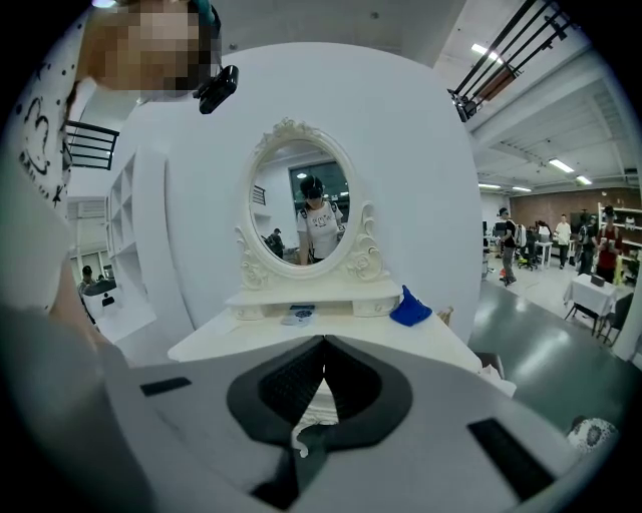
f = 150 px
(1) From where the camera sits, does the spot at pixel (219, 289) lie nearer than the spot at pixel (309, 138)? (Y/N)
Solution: N
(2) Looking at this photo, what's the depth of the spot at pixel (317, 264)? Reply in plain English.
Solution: Close to 25.6 inches.
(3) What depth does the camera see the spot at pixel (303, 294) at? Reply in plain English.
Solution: Around 23.4 inches.
